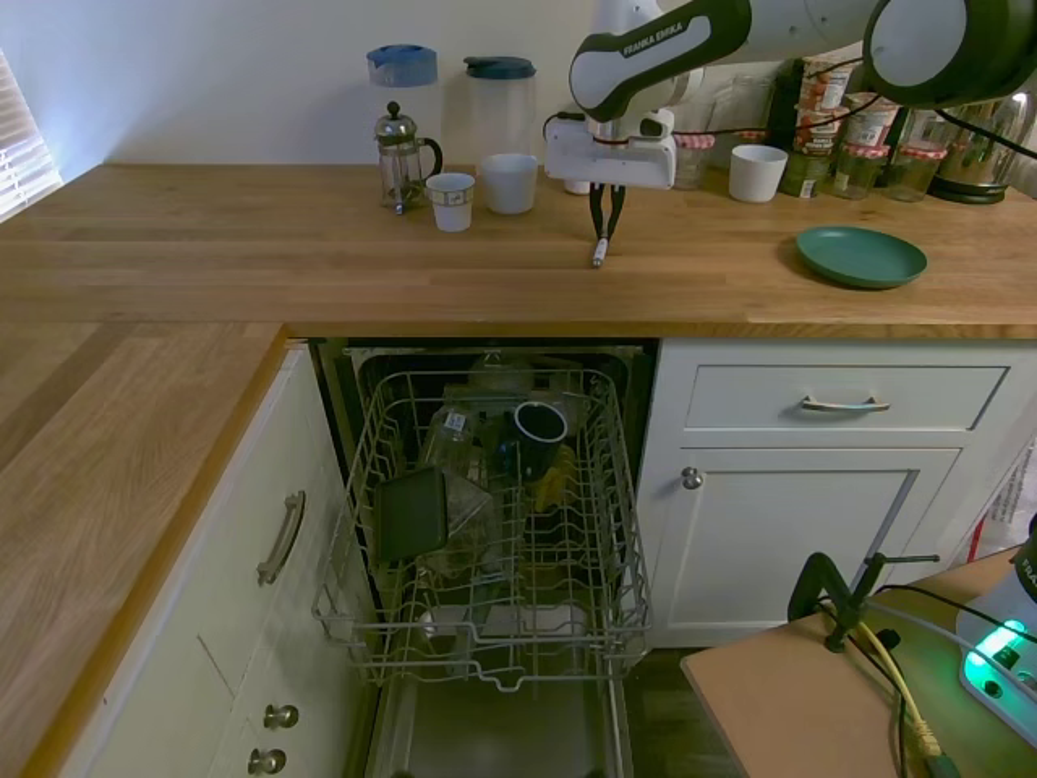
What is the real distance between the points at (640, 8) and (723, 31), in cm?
22.6
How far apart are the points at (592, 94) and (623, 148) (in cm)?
18.7
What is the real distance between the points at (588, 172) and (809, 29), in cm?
41.3
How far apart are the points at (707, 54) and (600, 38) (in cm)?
15.4
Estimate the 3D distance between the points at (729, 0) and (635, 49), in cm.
11.7
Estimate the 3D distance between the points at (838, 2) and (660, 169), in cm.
38.7
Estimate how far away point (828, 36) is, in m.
0.602
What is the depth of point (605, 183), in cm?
99.2
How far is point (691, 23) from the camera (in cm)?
65.0
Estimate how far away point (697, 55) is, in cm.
65.9
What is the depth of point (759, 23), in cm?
61.8
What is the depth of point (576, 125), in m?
0.958
